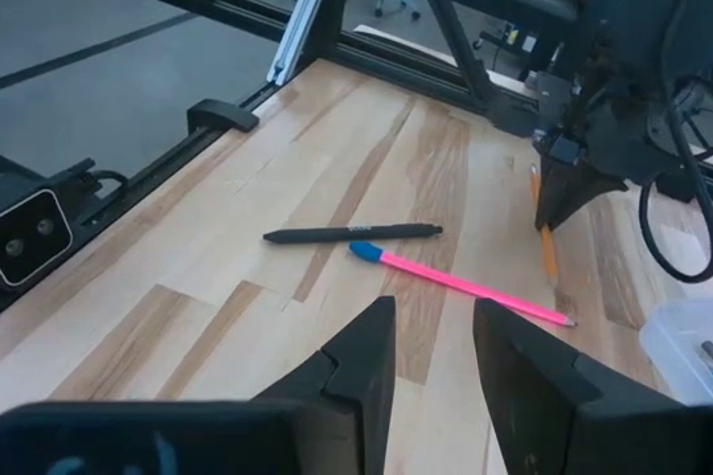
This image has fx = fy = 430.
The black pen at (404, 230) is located 9.5 inches from the end effector's fingertips.
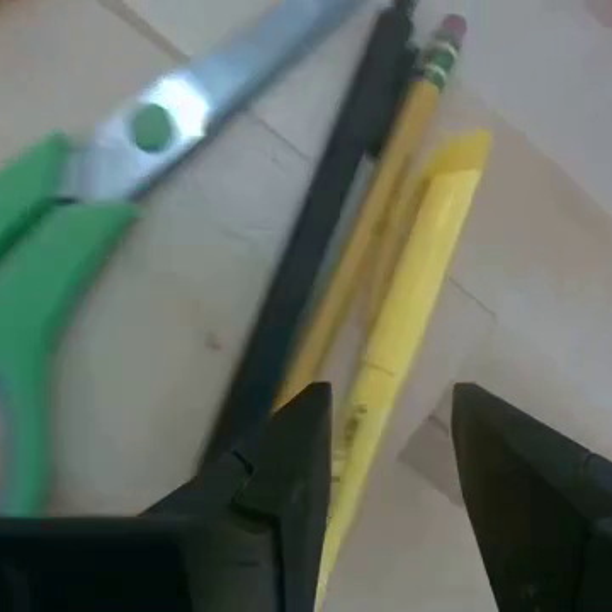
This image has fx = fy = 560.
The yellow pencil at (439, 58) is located 3.6 inches from the end effector's fingertips.
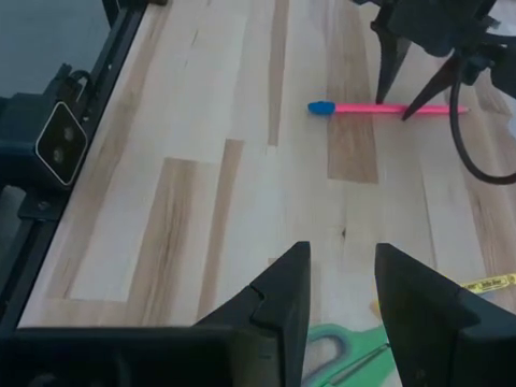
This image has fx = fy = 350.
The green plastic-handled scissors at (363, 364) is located 5.7 inches from the end effector's fingertips.
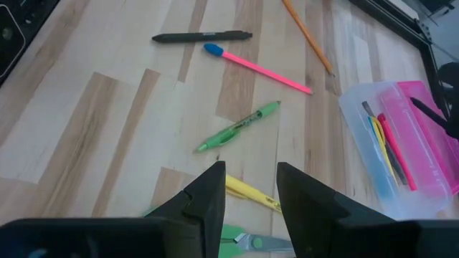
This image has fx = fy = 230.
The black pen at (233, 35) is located 10.1 inches from the end effector's fingertips.
